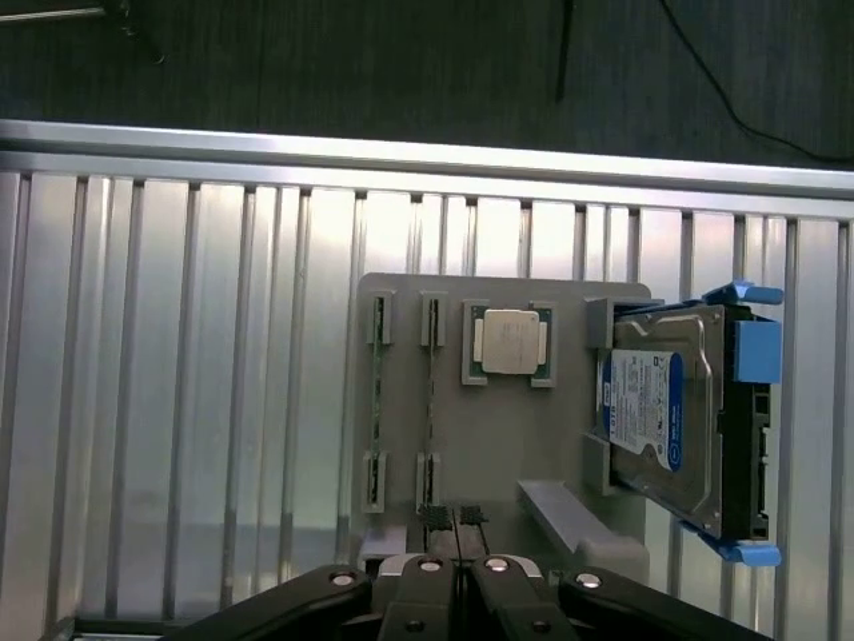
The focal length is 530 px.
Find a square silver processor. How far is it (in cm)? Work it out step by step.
Location: (511, 330)
Edge pixels: (507, 310), (507, 373)
Size in the image = 373 - 310 = 63 px
Actual size ~ 4.2 cm
Distance from the camera = focal length * actual size / size in the image = 530 * 4.2 / 63 = 35.3 cm
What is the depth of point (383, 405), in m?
0.365
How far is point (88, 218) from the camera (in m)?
0.370
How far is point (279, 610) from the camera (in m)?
0.089
